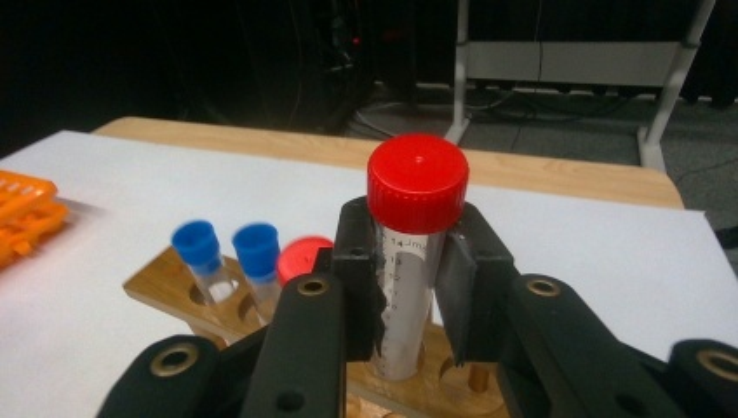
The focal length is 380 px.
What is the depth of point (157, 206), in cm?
38.7
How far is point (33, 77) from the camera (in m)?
1.048
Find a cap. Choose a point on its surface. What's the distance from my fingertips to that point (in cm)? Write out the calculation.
Where the fingertips would meet: at (398, 237), depth ≈ 11.2 cm
Cap: at (254, 239), depth ≈ 13.8 cm
Ahead = object depth - fingertip depth = 13.8 - 11.2 = 2.6 cm
Right of the fingertips ≈ -5.0 cm
Down from the fingertips ≈ 0.3 cm
Total distance = √(ahead² + right² + down²) = √(2.6² + (-5.0)² + 0.3²) = 5.6 cm
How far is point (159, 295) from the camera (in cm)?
17.3
